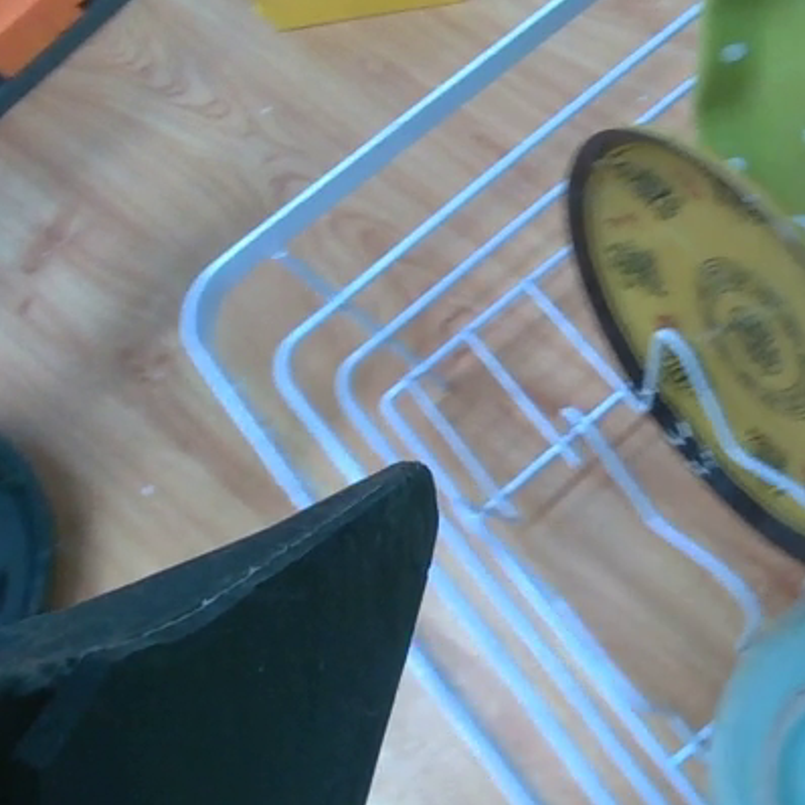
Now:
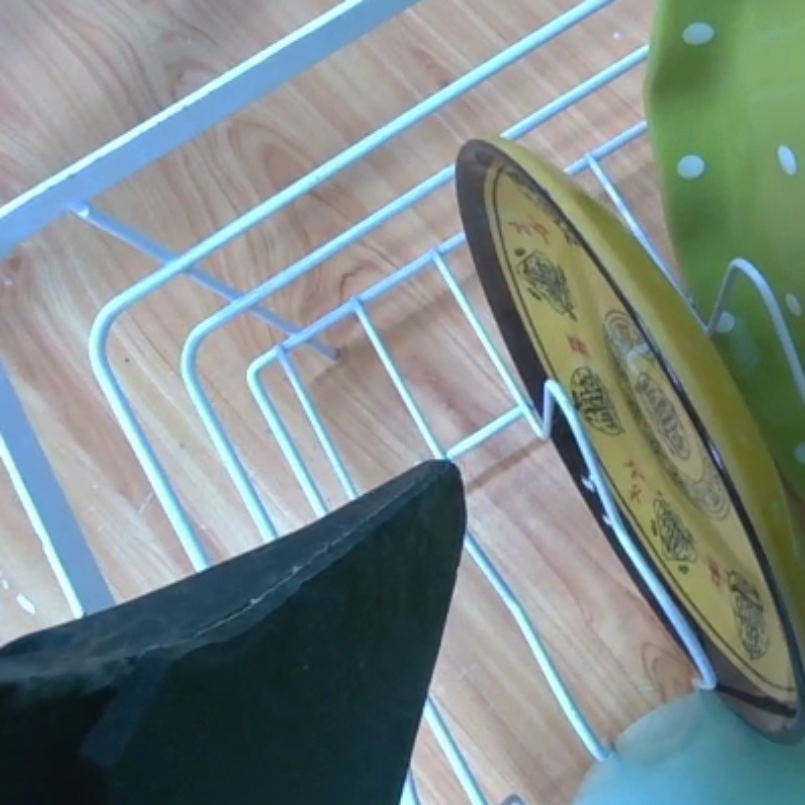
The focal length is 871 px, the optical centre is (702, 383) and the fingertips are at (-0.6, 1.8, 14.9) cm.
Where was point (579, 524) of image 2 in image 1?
[676, 492]
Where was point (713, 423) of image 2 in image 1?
out of view
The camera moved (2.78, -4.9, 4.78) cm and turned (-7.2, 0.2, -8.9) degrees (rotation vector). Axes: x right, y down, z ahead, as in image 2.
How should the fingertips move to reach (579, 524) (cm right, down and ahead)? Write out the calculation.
Match in image 1: (676, 492)
Lens distortion: small
With the camera's turn undone = (676, 492) rotated by (7.2, -0.2, 8.9) degrees = (665, 377)
Disparity in y = 377 − 524 = -147 px
Pixels from centre = 377 − 383 = -6 px
Depth = (focal length × move down − pixels from centre × move ahead) ÷ disparity = (871 × (-4.9) − (-6) × 4.78) ÷ (-147) = (-4267.9 − (-28.68)) ÷ (-147) = -4239.22 ÷ (-147) = 28.8 cm
Right of the camera = (x − centre x) × depth ÷ focal length = (579 − 702) × 28.8 ÷ 871 = -4.1 cm
Down from the camera = (y − centre y) × depth ÷ focal length = (524 − 383) × 28.8 ÷ 871 = 4.7 cm
Offset = (right, down, depth) − fingertips = (-4.1, 4.7, 28.8) − (-0.6, 1.8, 14.9) = (-3.5, 2.9, 13.9) cm
Between the fingers? no
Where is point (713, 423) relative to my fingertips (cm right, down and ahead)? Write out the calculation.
Match in image 1: out of view, so can't triangulate
Depth ≈ 14.8 cm
Right of the camera = (x − centre x) × depth ÷ focal length = (713 − 702) × 14.8 ÷ 871 = 0.2 cm
Down from the camera = (y − centre y) × depth ÷ focal length = (423 − 383) × 14.8 ÷ 871 = 0.7 cm
Offset = (right, down, depth) − fingertips = (0.2, 0.7, 14.8) − (-0.6, 1.8, 14.9) = (0.8, -1.1, -0.1) cm
Between the fingers? maybe
